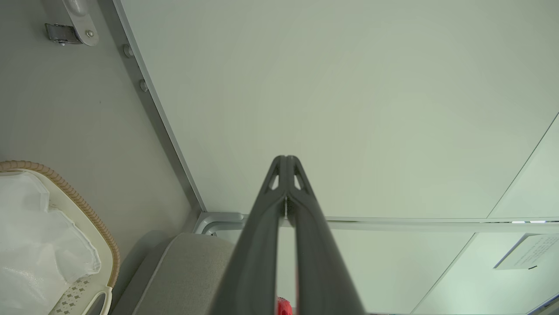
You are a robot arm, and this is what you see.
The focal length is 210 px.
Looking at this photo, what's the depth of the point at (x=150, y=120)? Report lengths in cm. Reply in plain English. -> From where the picture was taken, the point at (x=150, y=120) is about 70.9cm away.
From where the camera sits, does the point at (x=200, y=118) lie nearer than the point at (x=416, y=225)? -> yep
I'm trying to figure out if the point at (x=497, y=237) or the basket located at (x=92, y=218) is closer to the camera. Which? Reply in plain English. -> In the comparison between the point at (x=497, y=237) and the basket located at (x=92, y=218), the closer to the camera is the basket located at (x=92, y=218).
